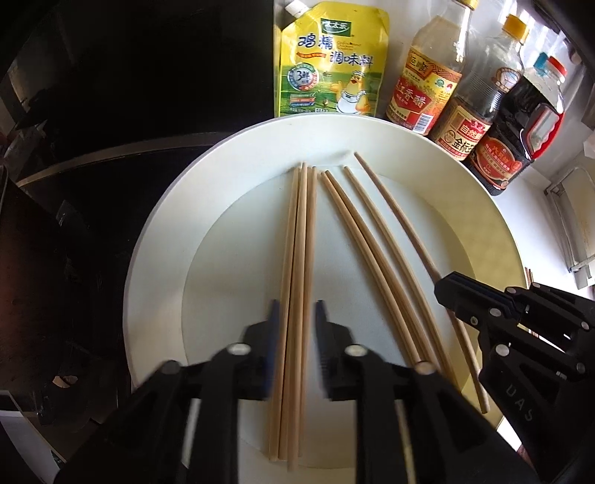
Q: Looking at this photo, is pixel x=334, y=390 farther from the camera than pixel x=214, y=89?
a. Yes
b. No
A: b
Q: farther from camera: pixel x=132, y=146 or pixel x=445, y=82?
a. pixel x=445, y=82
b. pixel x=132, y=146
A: b
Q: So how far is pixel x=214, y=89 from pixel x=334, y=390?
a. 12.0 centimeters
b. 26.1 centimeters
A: b
